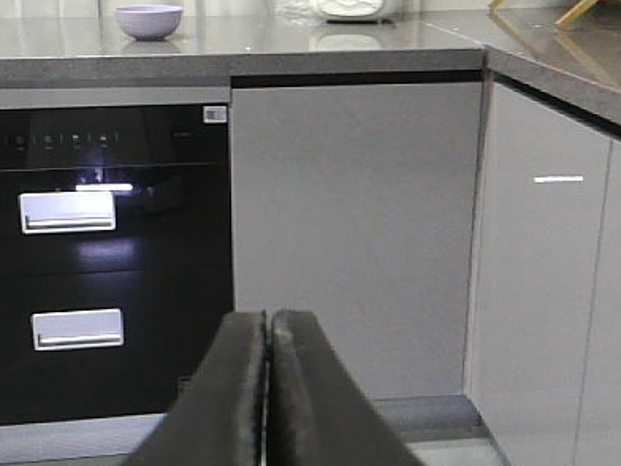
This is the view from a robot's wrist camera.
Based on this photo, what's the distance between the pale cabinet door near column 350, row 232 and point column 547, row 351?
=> 0.41 metres
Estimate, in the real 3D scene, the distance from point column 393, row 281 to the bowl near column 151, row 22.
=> 0.67 metres
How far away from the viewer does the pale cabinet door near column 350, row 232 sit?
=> 1.49 metres
